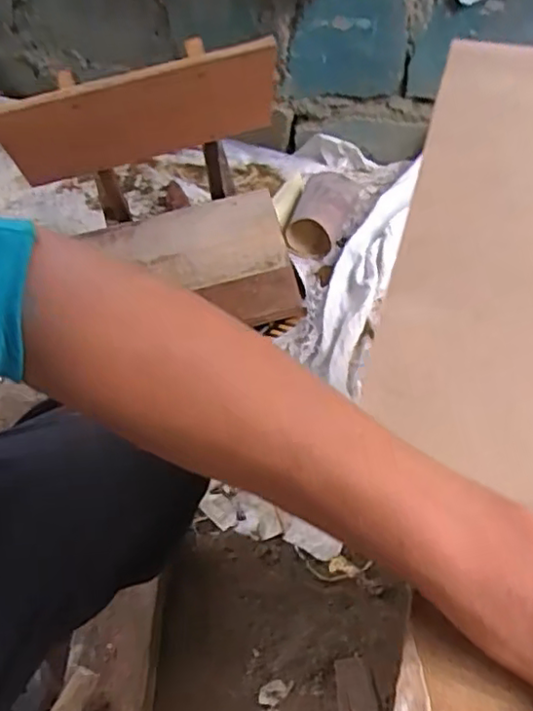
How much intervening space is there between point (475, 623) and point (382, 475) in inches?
2.30

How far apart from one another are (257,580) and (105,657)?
0.210 meters

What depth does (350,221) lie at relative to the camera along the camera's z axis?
1224 mm

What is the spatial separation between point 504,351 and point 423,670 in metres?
0.172

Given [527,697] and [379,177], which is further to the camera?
[379,177]

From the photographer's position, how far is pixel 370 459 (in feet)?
0.762

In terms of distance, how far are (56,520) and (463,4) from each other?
3.701 feet

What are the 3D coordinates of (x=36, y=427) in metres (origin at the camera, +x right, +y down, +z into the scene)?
(-0.187, 0.059, 0.512)

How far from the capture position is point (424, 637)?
240mm

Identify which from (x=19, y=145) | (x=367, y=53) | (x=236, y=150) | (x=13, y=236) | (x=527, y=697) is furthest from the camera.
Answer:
(x=236, y=150)

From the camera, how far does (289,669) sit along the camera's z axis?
2.470ft

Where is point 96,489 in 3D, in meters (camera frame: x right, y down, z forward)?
(-0.134, 0.107, 0.495)

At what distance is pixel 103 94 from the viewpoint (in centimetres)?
77.1

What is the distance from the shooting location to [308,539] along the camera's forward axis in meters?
0.840

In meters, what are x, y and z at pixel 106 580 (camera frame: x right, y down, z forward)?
(-0.131, 0.185, 0.510)

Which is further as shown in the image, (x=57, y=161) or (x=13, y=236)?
(x=57, y=161)

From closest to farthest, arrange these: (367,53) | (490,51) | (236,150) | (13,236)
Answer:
1. (13,236)
2. (490,51)
3. (367,53)
4. (236,150)

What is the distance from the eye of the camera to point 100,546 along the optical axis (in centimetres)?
50.5

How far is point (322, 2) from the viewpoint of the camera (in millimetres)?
1188

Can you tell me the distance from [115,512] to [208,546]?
0.383 m

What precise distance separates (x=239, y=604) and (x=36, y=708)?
0.865 ft

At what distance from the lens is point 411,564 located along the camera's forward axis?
0.217 meters
